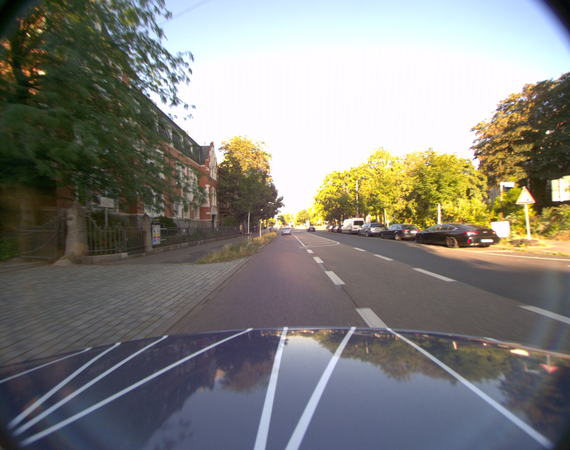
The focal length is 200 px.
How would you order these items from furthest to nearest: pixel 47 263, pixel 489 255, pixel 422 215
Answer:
pixel 422 215
pixel 489 255
pixel 47 263

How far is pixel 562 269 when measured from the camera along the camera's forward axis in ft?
19.1

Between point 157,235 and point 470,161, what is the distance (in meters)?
30.5

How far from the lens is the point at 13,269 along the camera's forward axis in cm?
696

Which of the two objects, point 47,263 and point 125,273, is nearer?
point 125,273

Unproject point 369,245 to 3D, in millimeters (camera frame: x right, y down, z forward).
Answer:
(5195, 1153, 12481)

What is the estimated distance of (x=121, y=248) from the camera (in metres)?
8.36

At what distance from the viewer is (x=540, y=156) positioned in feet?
73.5

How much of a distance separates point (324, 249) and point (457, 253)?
20.0 ft

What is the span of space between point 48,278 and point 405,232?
782 inches

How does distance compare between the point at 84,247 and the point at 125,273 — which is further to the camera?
the point at 84,247

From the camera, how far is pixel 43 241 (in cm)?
856

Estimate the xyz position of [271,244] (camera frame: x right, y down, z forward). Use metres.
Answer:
(-1.36, 1.59, 18.01)

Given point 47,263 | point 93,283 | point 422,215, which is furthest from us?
point 422,215

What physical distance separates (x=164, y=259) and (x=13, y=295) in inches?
198

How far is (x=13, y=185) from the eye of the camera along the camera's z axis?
7647mm

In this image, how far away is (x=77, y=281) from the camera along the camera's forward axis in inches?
226

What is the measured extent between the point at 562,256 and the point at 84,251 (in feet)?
59.4

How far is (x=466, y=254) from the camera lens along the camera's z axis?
865cm

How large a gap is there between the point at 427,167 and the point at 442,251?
804cm

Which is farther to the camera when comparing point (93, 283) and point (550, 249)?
point (550, 249)

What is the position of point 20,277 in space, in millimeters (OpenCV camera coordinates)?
(-7977, 1512, 6012)

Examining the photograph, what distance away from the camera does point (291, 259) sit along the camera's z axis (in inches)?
347
